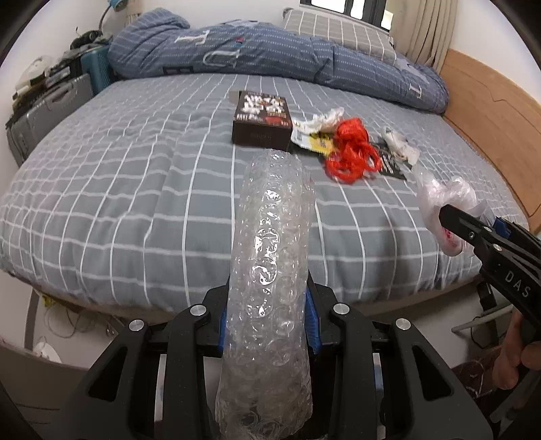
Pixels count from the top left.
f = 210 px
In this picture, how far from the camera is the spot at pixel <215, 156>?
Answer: 0.274 m.
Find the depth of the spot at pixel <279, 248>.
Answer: It's 0.089 m away.
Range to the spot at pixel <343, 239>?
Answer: 0.217 m, roughly.
